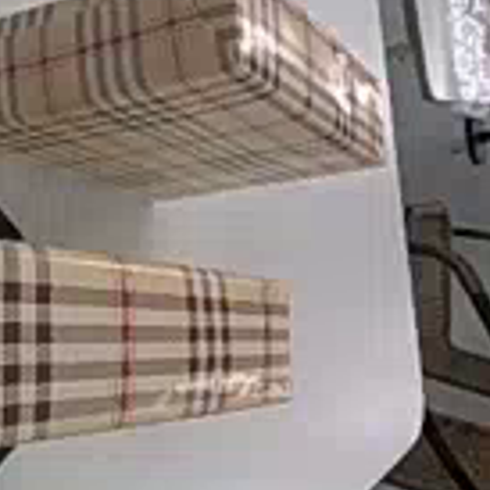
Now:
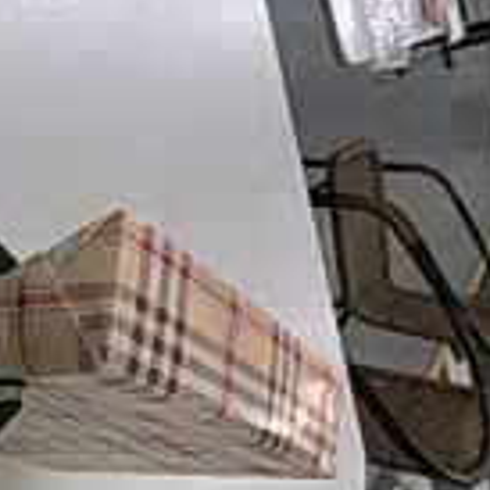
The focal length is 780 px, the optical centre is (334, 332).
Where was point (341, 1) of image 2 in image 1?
[432, 46]
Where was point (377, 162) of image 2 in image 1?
[448, 225]
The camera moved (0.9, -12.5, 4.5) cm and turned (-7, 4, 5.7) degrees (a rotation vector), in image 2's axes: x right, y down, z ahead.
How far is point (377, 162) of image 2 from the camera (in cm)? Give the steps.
In image 1: (448, 225)
Lens distortion: small
Corrected for the turn = (448, 225) rotated by (7, -4, -5.7) degrees = (379, 119)
Parallax in y = 119 - 162 = -43 px
Pixels from centre = 119 - 332 = -213 px
Depth = (focal length × move down - pixels from centre × move ahead) / parallax = (780 × (-12.5) - (-213) × 4.5) / (-43) = (-9750 - (-958.5)) / (-43) = -8791.5 / (-43) = 204.5 cm
